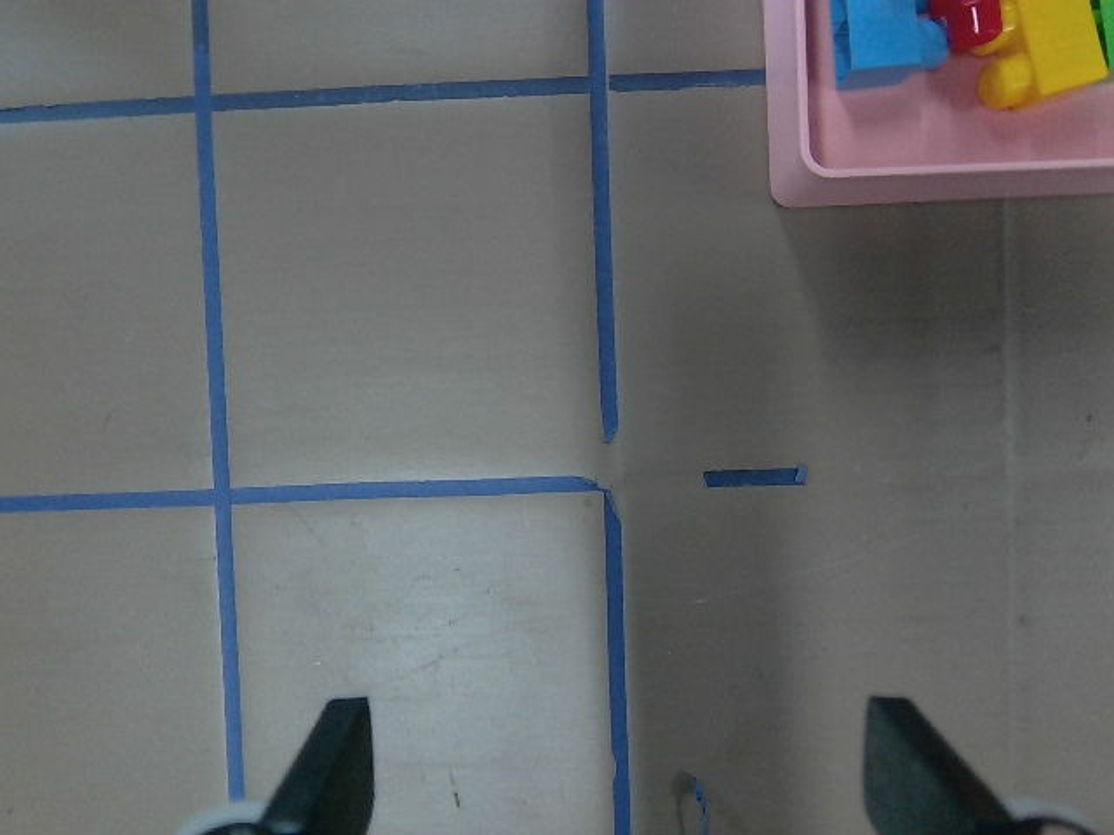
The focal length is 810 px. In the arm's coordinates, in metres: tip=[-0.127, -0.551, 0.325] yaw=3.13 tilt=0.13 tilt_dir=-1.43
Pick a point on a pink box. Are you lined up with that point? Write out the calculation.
Pink box: at (918, 140)
Spot straight below the gripper: (598, 521)
Offset right in the picture: about 0.193 m
Offset up in the picture: about 0.223 m
Picture right, in the arm's axes = (cos(yaw), sin(yaw)) = (cos(3.13), sin(3.13)) = (-1.000, 0.012)
Picture up, in the arm's axes = (-sin(yaw), cos(yaw)) = (-0.012, -1.000)
Move = offset right * picture right + offset up * picture up = 0.193 * (-1.000, 0.012) + 0.223 * (-0.012, -1.000) = (-0.196, -0.221) m
Goal = tip + move = (-0.127, -0.551) + (-0.196, -0.221) = (-0.323, -0.772) m
Distance to move = sqrt((-0.196)^2 + (-0.221)^2) = 0.295 m
Lined up (within 0.02 m)? 0.295 >= 0.02, so no
